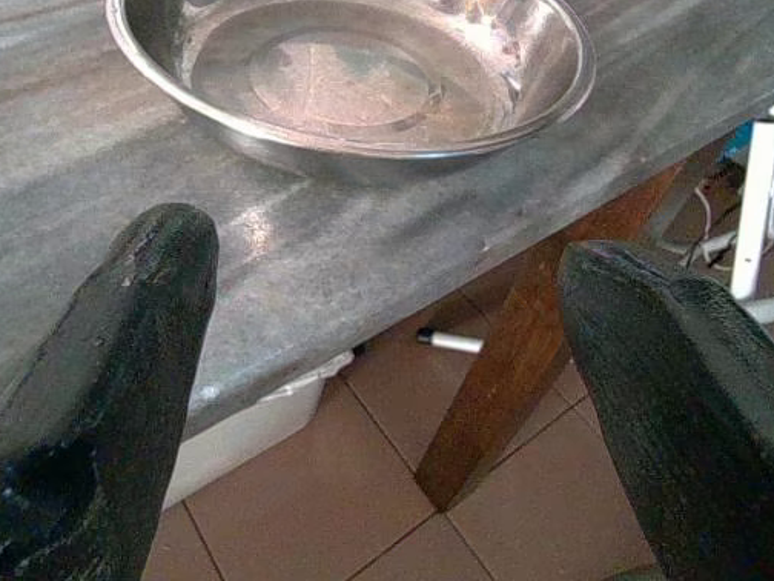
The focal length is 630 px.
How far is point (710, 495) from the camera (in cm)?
6.5
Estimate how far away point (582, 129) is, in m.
0.235
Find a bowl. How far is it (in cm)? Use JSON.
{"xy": [352, 43], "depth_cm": 25.3}
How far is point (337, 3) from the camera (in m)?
0.271
